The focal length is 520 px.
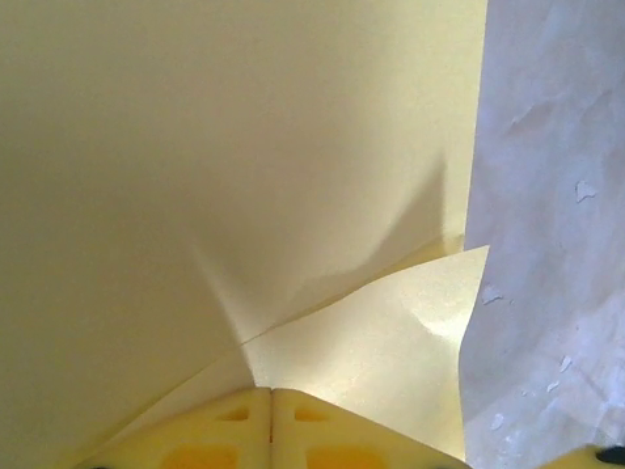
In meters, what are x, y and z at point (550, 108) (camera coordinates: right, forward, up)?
(0.061, 0.137, 0.033)

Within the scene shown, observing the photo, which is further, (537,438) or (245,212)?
(537,438)

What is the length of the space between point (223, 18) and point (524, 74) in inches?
3.30

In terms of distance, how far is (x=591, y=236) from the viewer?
183mm

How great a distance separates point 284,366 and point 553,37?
101mm

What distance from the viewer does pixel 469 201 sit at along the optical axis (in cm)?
12.3

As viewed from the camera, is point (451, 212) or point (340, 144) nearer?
point (340, 144)

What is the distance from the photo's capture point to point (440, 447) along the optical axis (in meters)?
0.146

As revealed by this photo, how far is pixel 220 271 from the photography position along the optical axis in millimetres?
79

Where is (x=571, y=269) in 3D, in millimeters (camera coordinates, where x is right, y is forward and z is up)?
(86, 179, -12)

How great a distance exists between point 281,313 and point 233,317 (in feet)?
0.033

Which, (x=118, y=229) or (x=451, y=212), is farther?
(x=451, y=212)

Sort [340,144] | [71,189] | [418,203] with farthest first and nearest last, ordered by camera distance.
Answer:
[418,203]
[340,144]
[71,189]

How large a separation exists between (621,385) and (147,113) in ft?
0.934

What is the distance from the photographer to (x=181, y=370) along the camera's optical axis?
7.9 centimetres

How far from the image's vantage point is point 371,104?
0.091 metres

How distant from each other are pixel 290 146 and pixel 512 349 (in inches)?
4.58

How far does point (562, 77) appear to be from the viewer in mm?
137

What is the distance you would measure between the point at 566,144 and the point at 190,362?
12.3cm

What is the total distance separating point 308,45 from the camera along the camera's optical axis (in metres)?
0.078

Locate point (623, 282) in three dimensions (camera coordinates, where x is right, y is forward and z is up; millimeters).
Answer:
(127, 223, -20)

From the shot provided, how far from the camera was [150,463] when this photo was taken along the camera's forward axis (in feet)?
0.214

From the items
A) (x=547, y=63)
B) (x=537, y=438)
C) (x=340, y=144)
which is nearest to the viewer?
(x=340, y=144)
